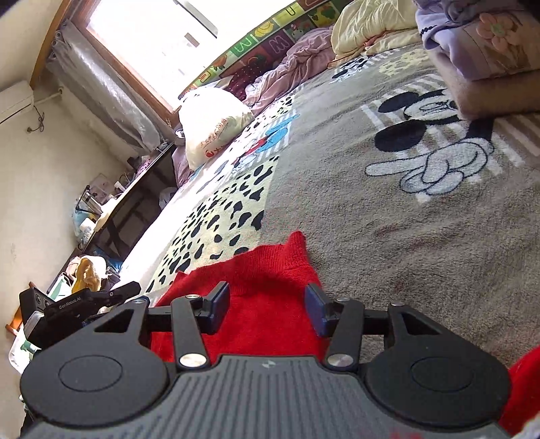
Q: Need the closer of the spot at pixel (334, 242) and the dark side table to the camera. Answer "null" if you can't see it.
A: spot at pixel (334, 242)
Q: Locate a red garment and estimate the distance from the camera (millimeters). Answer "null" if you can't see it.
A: (263, 297), 207mm
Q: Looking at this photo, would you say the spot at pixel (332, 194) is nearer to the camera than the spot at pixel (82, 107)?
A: yes
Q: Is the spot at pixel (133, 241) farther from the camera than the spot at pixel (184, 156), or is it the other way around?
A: spot at pixel (133, 241)
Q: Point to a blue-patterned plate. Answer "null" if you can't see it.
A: null
